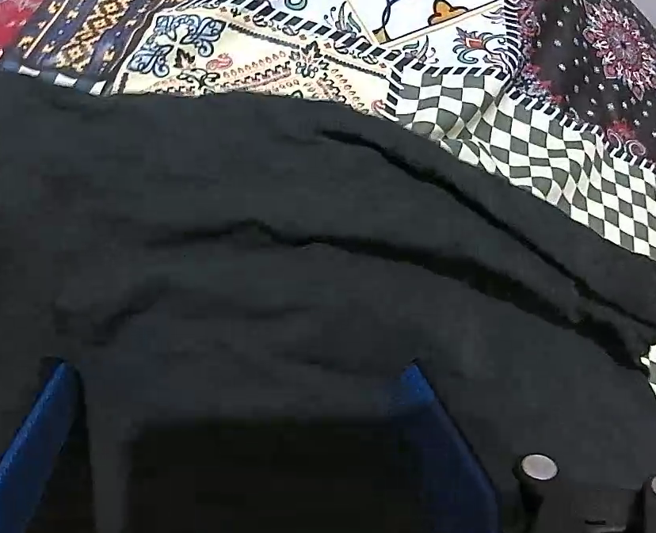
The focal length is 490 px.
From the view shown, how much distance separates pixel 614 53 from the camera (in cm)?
35.6

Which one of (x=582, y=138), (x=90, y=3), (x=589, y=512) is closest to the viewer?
(x=589, y=512)

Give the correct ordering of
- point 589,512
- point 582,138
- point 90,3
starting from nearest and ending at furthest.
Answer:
point 589,512
point 90,3
point 582,138

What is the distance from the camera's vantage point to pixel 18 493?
63 mm

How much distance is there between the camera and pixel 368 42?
30.8 cm

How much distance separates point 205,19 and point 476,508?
30.0cm

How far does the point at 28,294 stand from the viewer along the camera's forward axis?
0.441 feet

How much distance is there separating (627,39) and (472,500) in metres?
0.47

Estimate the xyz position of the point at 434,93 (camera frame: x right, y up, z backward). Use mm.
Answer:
(73, 110, -300)

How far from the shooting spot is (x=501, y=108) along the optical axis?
31.1 cm

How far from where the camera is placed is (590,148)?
1.048ft

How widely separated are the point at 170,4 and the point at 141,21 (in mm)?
25

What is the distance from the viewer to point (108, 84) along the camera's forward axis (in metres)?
0.26

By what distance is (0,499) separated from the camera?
0.06 m

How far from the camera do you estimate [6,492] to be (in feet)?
0.19

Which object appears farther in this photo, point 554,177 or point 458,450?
point 554,177

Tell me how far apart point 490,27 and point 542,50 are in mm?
46

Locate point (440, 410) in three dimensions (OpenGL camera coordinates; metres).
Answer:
(0.022, -0.027, -0.088)

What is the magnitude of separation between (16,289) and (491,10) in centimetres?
36.6

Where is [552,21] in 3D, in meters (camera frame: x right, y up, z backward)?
(0.195, 0.193, -0.337)

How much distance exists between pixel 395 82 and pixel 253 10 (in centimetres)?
10.4

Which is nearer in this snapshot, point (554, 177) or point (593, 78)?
point (554, 177)

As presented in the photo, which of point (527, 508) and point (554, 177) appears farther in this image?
point (554, 177)
